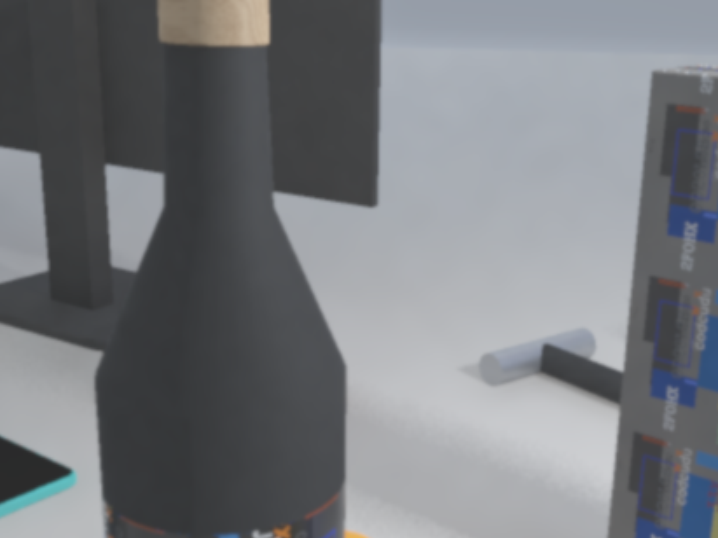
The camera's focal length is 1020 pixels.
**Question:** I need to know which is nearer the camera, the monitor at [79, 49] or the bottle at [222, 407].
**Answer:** the bottle

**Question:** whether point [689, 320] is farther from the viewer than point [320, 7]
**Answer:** no

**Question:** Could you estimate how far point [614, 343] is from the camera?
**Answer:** about 900mm

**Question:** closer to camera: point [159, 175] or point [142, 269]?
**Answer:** point [142, 269]

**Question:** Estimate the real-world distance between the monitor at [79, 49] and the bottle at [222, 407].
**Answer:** about 668mm

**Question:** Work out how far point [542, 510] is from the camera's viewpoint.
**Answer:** about 607mm

